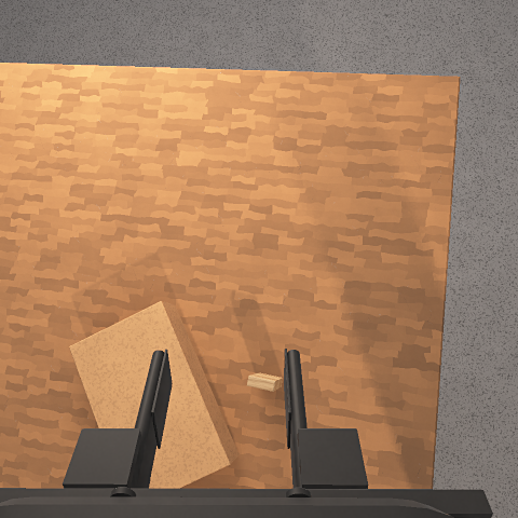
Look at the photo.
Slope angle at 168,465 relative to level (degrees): 0°
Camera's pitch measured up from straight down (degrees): 13°
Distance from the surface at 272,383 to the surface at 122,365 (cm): 17 cm
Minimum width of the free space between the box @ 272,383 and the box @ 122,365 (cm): 5 cm
